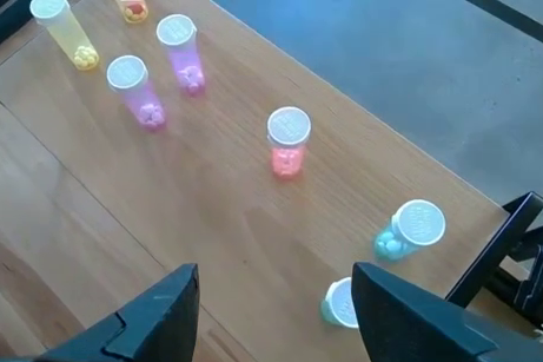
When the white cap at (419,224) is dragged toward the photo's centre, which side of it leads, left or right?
left
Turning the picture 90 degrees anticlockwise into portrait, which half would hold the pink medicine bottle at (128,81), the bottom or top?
bottom
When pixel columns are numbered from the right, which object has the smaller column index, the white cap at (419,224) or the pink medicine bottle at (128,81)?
the white cap
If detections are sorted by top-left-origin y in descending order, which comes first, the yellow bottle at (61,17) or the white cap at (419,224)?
the white cap
